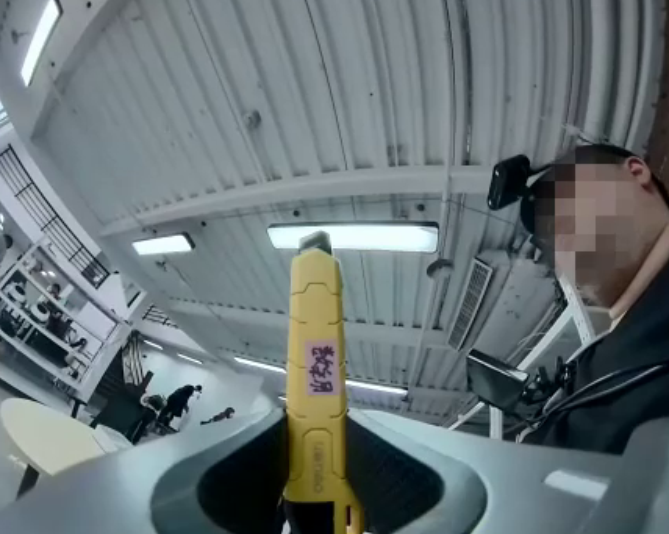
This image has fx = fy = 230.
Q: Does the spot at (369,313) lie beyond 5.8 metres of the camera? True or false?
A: False.
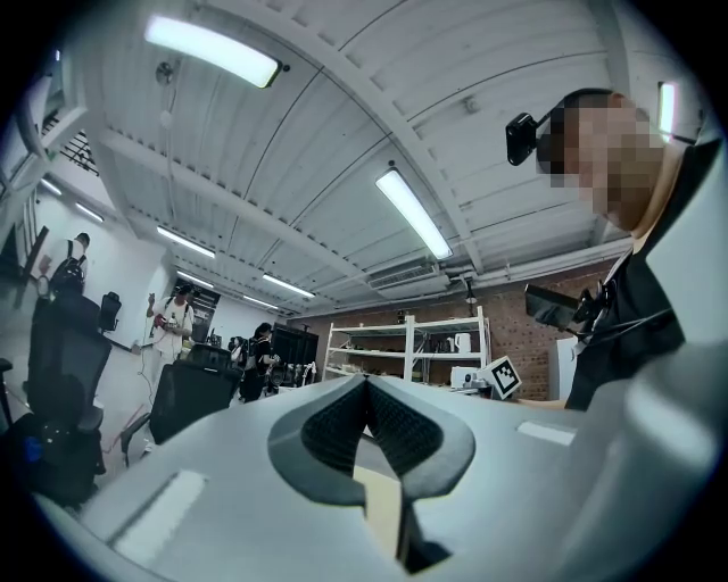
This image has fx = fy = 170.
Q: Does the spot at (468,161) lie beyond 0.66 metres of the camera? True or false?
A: True.
